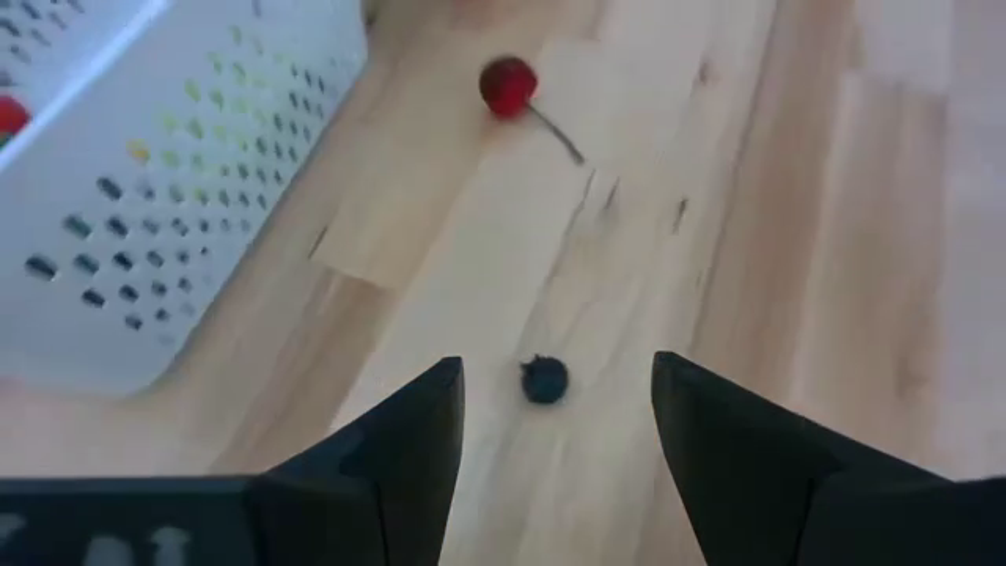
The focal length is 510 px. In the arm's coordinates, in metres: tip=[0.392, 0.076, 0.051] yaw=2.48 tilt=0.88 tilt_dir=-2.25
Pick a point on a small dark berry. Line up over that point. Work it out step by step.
Small dark berry: at (544, 379)
Where the gripper would land: (536, 440)
Gap right in the picture ~ 0.003 m
Gap up in the picture ~ 0.015 m
Picture right, in the arm's axes = (cos(yaw), sin(yaw)) = (cos(2.48), sin(2.48)) = (-0.789, 0.614)
Picture up, in the arm's axes = (-sin(yaw), cos(yaw)) = (-0.614, -0.789)
Move = gap right * picture right + gap up * picture up = 0.003 * (-0.789, 0.614) + 0.015 * (-0.614, -0.789) = (-0.012, -0.010) m
Goal = tip + move = (0.392, 0.076) + (-0.012, -0.010) = (0.380, 0.066) m
Length of the move = sqrt((-0.012)**2 + (-0.010)**2) = 0.016 m
Lined up to begin with (within 0.02 m)? 0.016 < 0.02, so yes
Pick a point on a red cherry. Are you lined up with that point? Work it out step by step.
Red cherry: at (506, 87)
Where the gripper would land: (536, 440)
Gap right in the picture ~ -0.010 m
Gap up in the picture ~ 0.130 m
Picture right, in the arm's axes = (cos(yaw), sin(yaw)) = (cos(2.48), sin(2.48)) = (-0.789, 0.614)
Picture up, in the arm's axes = (-sin(yaw), cos(yaw)) = (-0.614, -0.789)
Move = gap right * picture right + gap up * picture up = -0.010 * (-0.789, 0.614) + 0.130 * (-0.614, -0.789) = (-0.072, -0.109) m
Goal = tip + move = (0.392, 0.076) + (-0.072, -0.109) = (0.320, -0.033) m
Length of the move = sqrt((-0.072)**2 + (-0.109)**2) = 0.131 m
Lined up (within 0.02 m)? 0.131 >= 0.02, so no
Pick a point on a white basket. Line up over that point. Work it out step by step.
White basket: at (150, 173)
Where the gripper would land: (536, 440)
Gap right in the picture ~ -0.099 m
Gap up in the picture ~ 0.049 m
Picture right, in the arm's axes = (cos(yaw), sin(yaw)) = (cos(2.48), sin(2.48)) = (-0.789, 0.614)
Picture up, in the arm's axes = (-sin(yaw), cos(yaw)) = (-0.614, -0.789)
Move = gap right * picture right + gap up * picture up = -0.099 * (-0.789, 0.614) + 0.049 * (-0.614, -0.789) = (0.048, -0.099) m
Goal = tip + move = (0.392, 0.076) + (0.048, -0.099) = (0.440, -0.023) m
Length of the move = sqrt(0.048**2 + (-0.099)**2) = 0.110 m
Lined up to begin with (within 0.02 m)? 0.110 >= 0.02, so no
